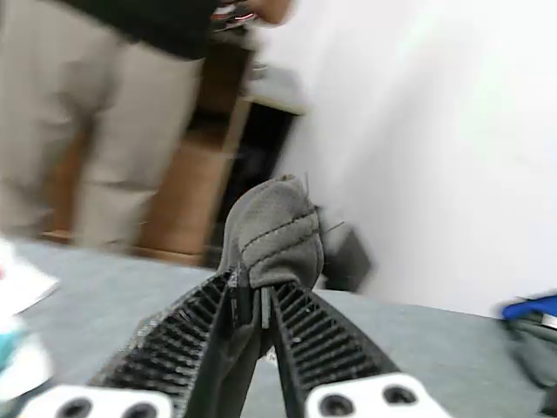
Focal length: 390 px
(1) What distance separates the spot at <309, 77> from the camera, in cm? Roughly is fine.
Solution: Around 157 cm
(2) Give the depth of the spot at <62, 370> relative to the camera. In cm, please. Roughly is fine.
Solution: Around 44 cm
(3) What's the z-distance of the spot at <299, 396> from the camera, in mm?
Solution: Around 77 mm
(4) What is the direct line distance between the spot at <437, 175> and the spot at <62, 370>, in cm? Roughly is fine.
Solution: Around 86 cm
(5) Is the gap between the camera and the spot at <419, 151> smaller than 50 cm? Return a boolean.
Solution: False
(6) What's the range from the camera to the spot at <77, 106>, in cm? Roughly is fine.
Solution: Around 78 cm
